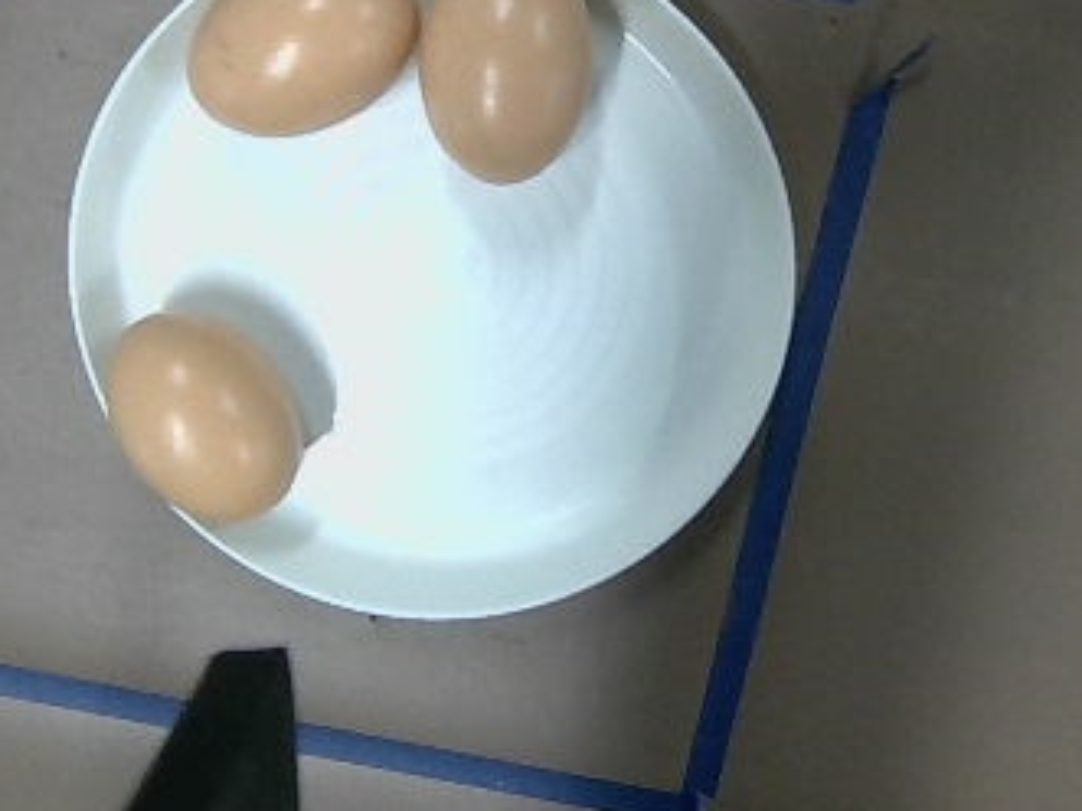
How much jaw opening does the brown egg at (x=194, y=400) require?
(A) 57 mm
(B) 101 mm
A
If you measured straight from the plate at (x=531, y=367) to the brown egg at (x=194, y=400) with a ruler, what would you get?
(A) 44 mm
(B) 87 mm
B
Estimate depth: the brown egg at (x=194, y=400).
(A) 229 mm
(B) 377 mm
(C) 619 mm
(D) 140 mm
B
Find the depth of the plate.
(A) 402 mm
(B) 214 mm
A
